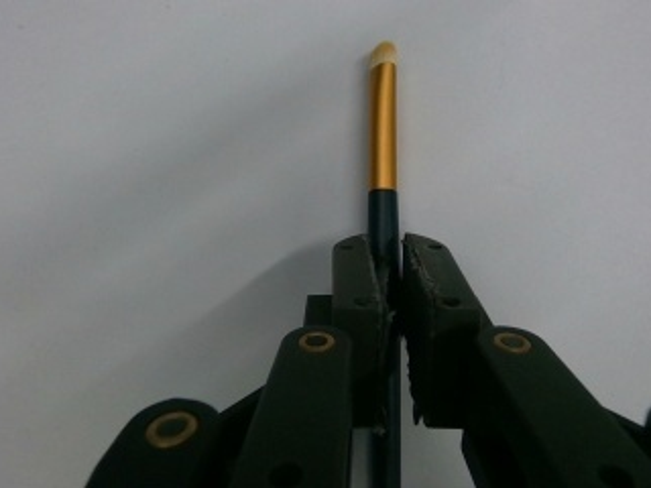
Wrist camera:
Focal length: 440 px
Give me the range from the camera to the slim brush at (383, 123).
about 10.2 cm

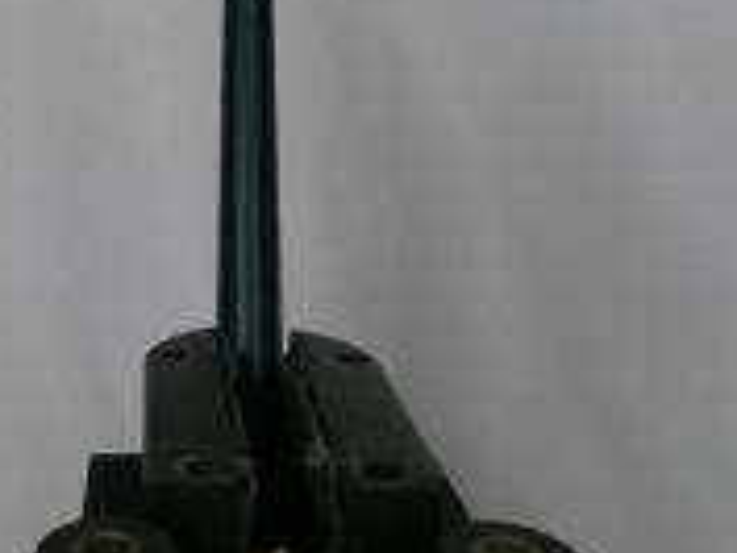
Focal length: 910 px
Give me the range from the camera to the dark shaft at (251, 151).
about 9.8 cm

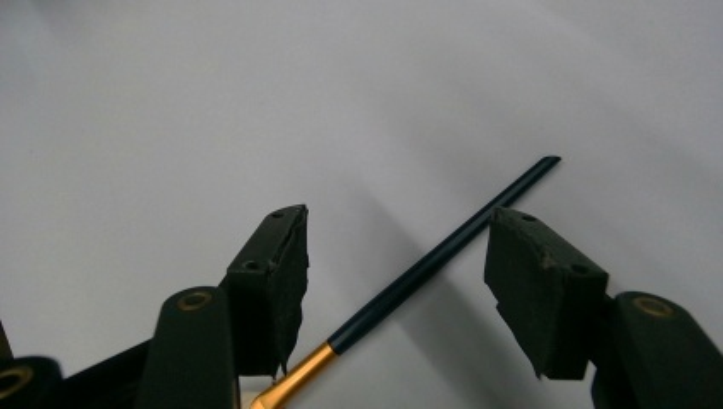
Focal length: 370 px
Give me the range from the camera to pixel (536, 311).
about 7.6 cm

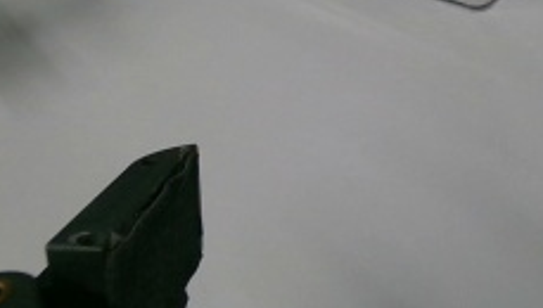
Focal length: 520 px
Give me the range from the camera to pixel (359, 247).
about 19.8 cm

